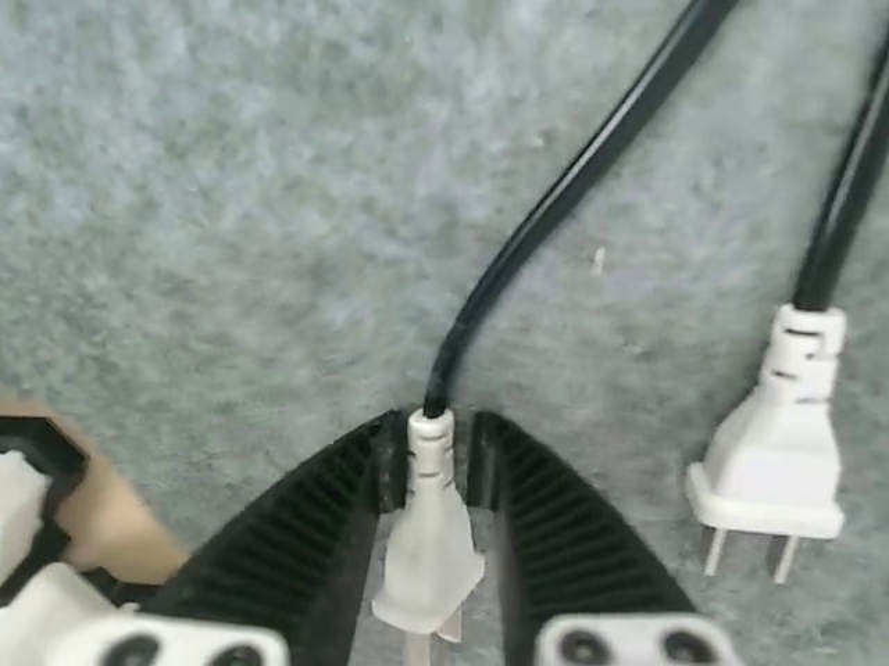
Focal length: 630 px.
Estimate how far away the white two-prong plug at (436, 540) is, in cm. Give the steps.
Actual size ≈ 1.8 cm
Edges: (391, 531), (475, 548)
Apparent size = sqrt((475 - 391)^2 + (548 - 531)^2) = 86 px
Distance from the camera = focal length * actual size / apparent size = 630 * 1.8 / 86 = 13.2 cm
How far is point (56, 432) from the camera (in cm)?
15.2
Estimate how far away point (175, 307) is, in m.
0.124
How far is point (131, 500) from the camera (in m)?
0.161
